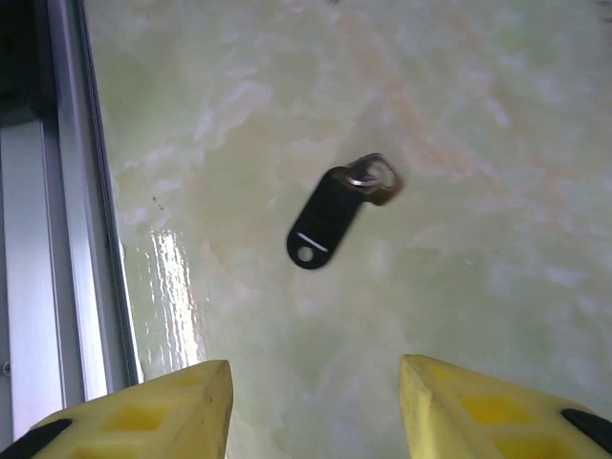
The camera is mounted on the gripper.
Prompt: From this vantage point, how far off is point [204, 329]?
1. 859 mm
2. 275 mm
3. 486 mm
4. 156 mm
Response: 4

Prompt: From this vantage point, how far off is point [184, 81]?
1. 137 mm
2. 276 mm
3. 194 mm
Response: 3

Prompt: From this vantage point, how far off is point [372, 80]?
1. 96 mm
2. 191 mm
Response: 2

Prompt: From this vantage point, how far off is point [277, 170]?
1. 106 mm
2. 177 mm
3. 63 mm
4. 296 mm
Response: 2

